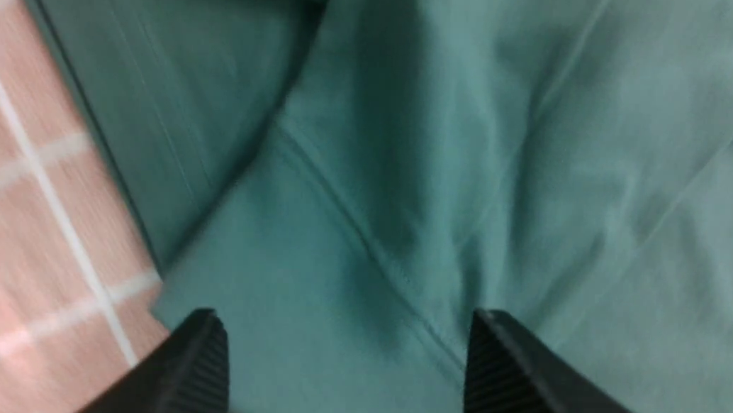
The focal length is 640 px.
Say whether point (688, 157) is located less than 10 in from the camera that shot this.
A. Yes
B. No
A
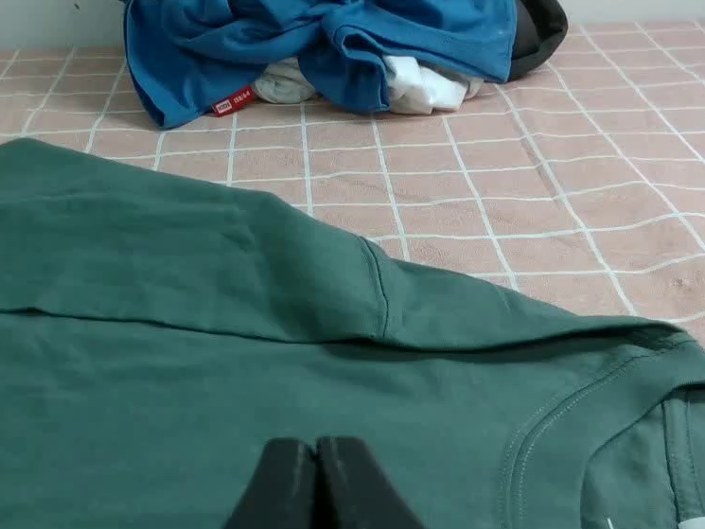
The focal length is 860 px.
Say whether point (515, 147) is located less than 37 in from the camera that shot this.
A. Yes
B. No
A
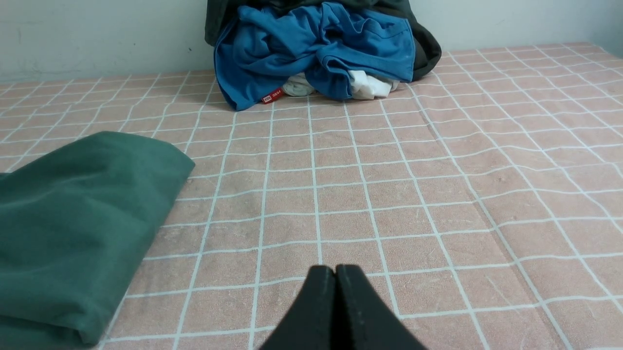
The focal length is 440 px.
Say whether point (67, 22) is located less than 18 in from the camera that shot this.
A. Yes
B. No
B
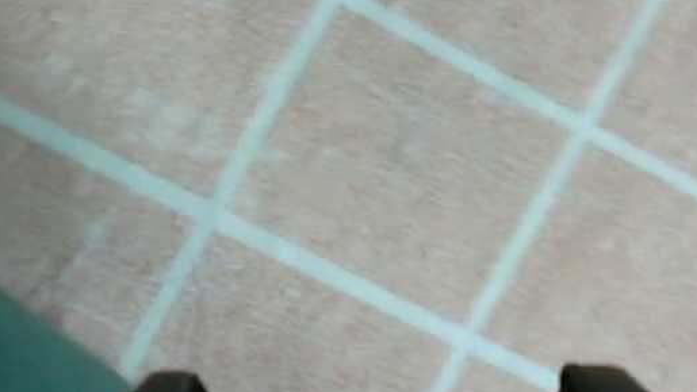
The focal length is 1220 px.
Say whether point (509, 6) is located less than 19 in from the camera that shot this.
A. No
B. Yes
B
